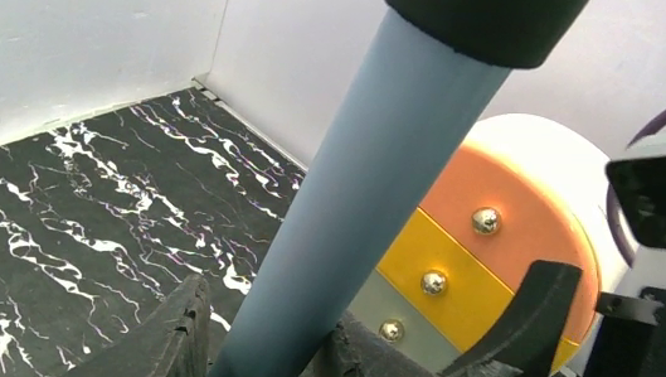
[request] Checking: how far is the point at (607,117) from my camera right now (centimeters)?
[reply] Approx. 62.0cm.
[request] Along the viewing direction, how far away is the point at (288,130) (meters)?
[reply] Approx. 0.825m.
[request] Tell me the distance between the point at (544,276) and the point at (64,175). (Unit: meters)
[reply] Approx. 0.505m.
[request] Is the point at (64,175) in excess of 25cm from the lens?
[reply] Yes.
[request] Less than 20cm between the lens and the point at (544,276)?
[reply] No.
